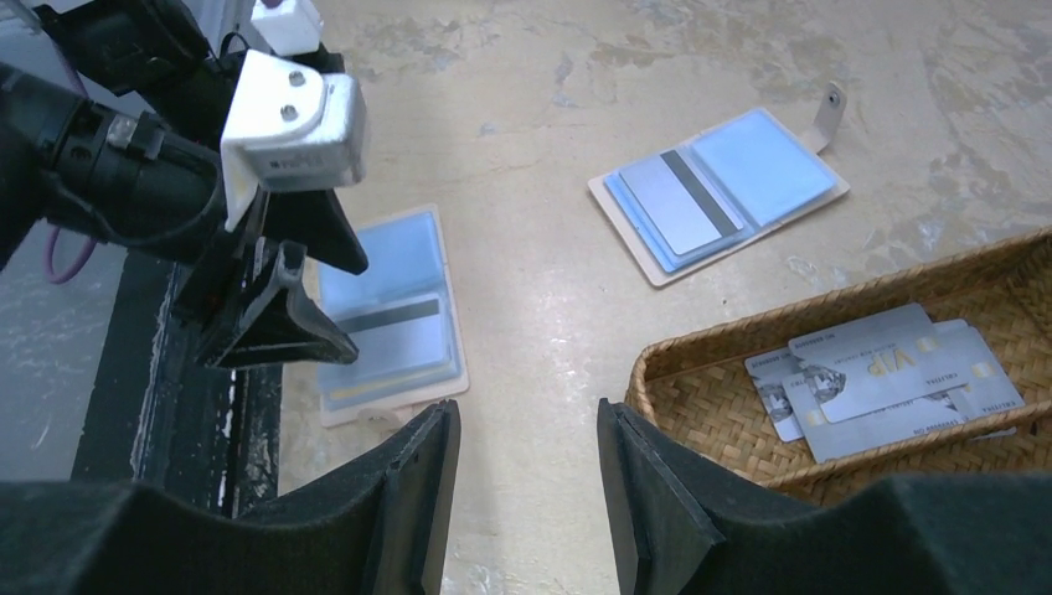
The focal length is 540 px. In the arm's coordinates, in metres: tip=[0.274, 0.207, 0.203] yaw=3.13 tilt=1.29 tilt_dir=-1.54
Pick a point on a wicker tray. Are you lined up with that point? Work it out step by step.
Wicker tray: at (732, 337)
Where the gripper would land, going straight down: (576, 538)
Error right in the image ≈ 0.096 m
Error up in the image ≈ 0.093 m
Image right, in the arm's axes = (cos(yaw), sin(yaw)) = (cos(3.13), sin(3.13)) = (-1.000, 0.012)
Image up, in the arm's axes = (-sin(yaw), cos(yaw)) = (-0.012, -1.000)
Move = error right · image right + error up · image up = 0.096 · (-1.000, 0.012) + 0.093 · (-0.012, -1.000) = (-0.097, -0.092) m
Target = tip + move = (0.274, 0.207) + (-0.097, -0.092) = (0.177, 0.115) m
Distance to move = √((-0.097)² + (-0.092)²) = 0.134 m
Lined up (within 0.02 m)? 0.134 ≥ 0.02, so no
